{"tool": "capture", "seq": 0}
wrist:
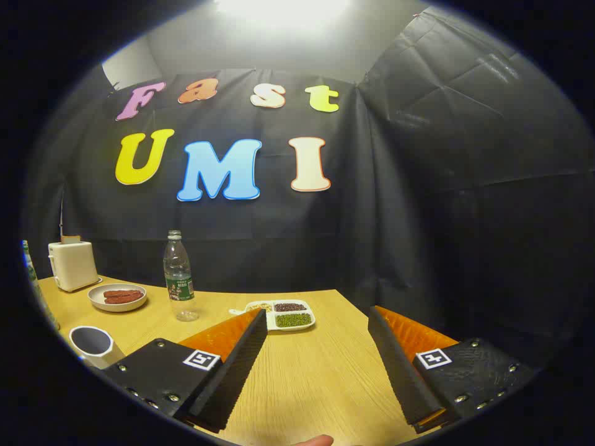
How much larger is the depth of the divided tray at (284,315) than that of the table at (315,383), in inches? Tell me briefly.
Just about 6.9 inches.
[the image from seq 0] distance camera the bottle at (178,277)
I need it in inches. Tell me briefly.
About 14.1 inches from the camera.
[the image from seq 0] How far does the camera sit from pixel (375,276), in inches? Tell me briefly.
Close to 26.2 inches.
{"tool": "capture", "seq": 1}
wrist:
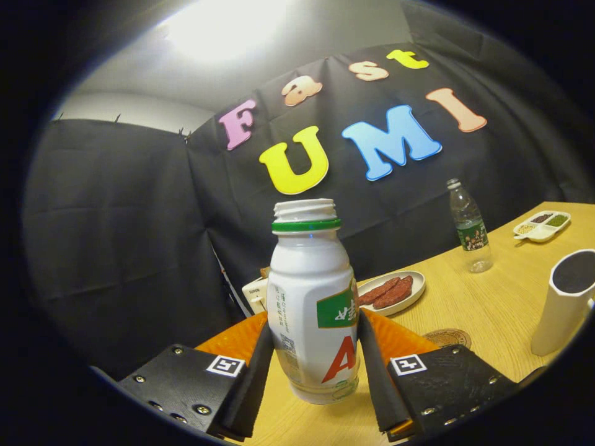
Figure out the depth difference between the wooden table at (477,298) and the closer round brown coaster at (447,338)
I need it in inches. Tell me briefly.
Depth difference is 1.5 inches.
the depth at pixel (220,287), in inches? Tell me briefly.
I'd say 34.0 inches.
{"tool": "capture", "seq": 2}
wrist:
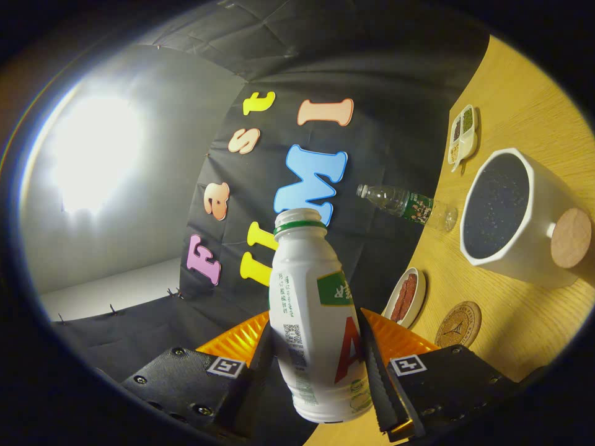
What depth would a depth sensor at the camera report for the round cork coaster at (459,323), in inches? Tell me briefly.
I'd estimate 5.5 inches.
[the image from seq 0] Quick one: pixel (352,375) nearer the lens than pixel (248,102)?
yes
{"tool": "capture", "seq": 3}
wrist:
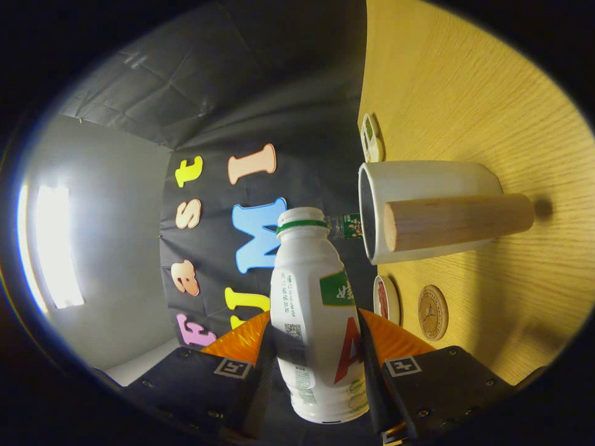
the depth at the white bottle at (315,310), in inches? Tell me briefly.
Roughly 3.8 inches from the viewpoint.
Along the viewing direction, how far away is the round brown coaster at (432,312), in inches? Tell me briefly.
7.2 inches.
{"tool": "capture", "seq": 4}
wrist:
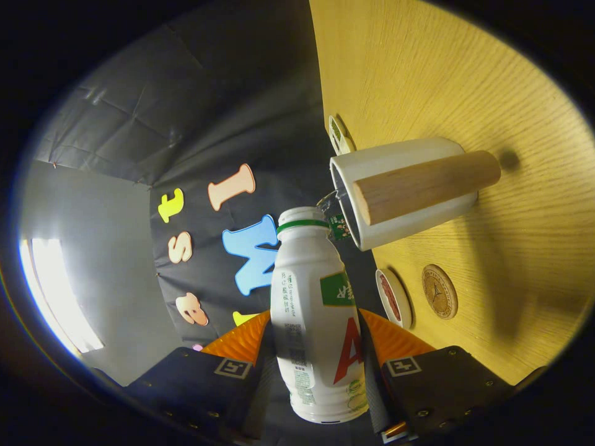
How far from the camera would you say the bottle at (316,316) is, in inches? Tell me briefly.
Somewhere near 3.8 inches.
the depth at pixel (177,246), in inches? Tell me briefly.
Somewhere near 39.3 inches.
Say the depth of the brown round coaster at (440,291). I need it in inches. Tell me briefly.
Close to 7.4 inches.
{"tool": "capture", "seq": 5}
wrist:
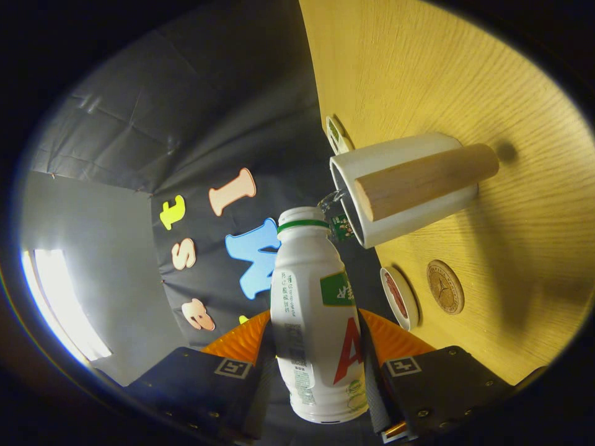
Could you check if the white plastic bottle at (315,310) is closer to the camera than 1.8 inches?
no
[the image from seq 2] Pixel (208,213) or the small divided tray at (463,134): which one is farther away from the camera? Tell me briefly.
Pixel (208,213) is further.
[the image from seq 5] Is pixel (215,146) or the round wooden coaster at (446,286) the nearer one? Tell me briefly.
Closer: the round wooden coaster at (446,286)
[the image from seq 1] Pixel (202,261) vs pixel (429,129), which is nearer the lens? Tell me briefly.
The closer one is pixel (429,129).
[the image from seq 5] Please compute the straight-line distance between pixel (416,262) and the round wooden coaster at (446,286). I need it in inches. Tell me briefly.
Approximately 3.4 inches.
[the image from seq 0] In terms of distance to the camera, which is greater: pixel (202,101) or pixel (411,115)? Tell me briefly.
Pixel (202,101), by depth.
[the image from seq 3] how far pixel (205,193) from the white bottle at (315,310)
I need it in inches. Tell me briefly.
About 41.3 inches apart.
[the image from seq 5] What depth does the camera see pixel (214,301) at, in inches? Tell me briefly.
Somewhere near 35.5 inches.
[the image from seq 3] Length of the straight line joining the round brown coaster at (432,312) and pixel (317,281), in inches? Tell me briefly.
approx 7.5 inches
